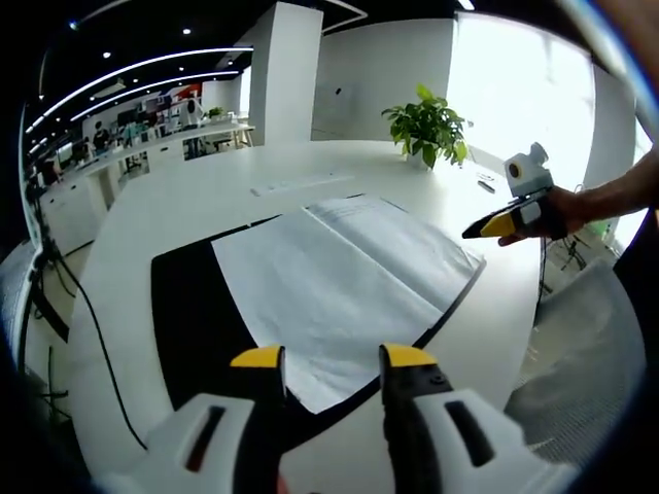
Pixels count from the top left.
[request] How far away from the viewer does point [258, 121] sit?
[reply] 242 cm
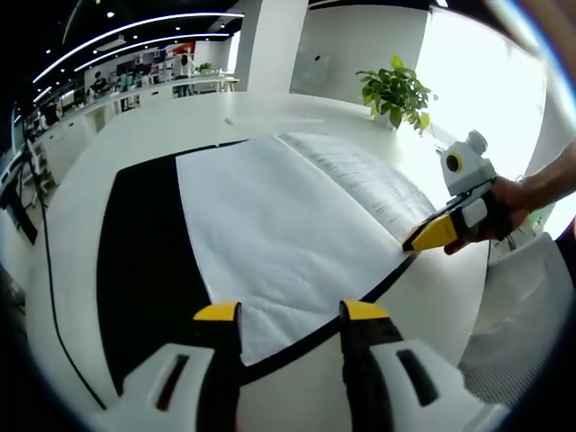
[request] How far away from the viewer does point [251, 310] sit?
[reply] 12 cm
